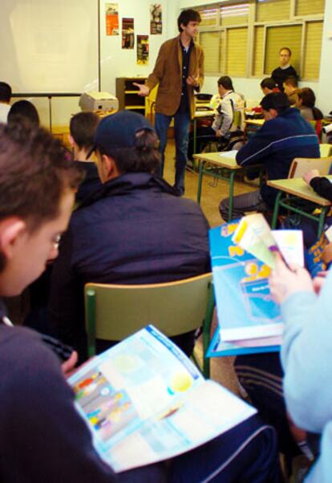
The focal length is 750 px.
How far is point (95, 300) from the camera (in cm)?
228.8
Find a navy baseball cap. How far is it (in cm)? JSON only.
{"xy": [119, 130], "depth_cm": 271.4}
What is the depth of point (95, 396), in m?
1.845
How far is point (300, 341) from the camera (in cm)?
174.0
